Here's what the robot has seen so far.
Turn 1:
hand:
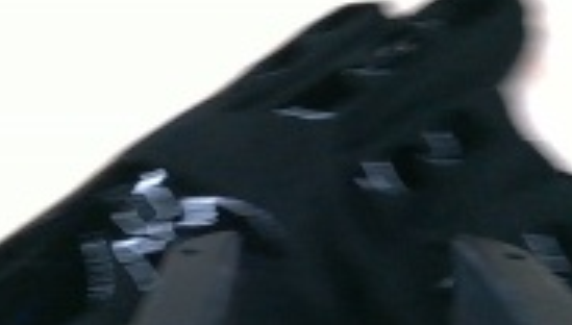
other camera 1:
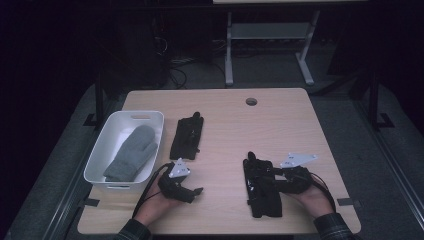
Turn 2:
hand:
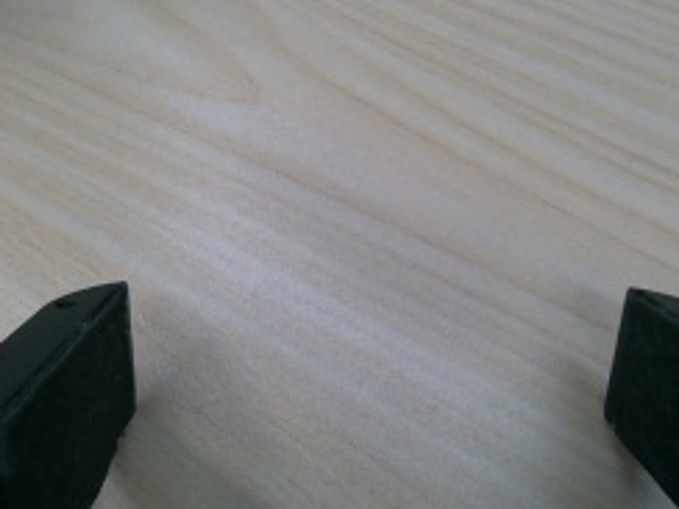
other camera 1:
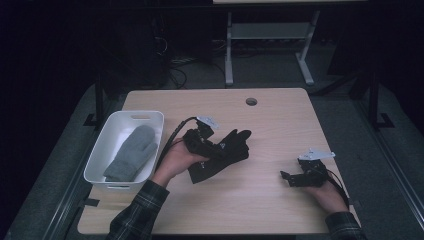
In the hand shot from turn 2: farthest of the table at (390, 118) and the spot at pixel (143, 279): table at (390, 118)
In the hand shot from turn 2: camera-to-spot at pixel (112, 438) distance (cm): 8.9
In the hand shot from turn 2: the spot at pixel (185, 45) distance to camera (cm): 14.7
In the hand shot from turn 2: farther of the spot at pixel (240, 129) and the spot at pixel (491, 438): spot at pixel (240, 129)
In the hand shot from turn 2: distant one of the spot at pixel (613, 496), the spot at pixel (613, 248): spot at pixel (613, 248)
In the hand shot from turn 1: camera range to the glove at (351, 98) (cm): 15.2
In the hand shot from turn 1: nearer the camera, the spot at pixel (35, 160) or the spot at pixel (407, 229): spot at pixel (407, 229)
